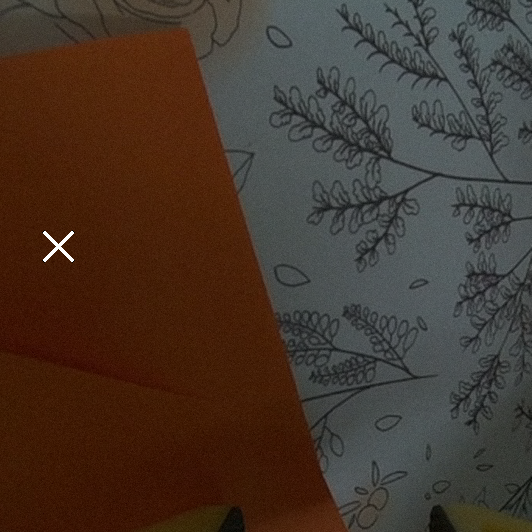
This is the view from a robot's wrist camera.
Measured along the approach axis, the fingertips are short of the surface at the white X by 0.4 inches.
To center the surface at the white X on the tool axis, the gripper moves 1.6 inches to the left and 1.7 inches up.
